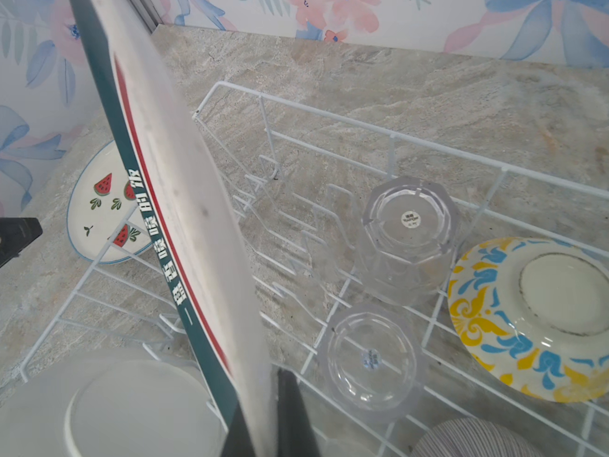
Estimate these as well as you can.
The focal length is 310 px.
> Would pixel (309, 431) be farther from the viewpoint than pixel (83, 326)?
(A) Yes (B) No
(B)
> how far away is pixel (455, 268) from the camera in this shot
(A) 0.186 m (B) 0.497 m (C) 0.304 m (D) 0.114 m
(C)
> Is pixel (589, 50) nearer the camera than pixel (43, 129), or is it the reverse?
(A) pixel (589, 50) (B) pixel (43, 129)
(A)
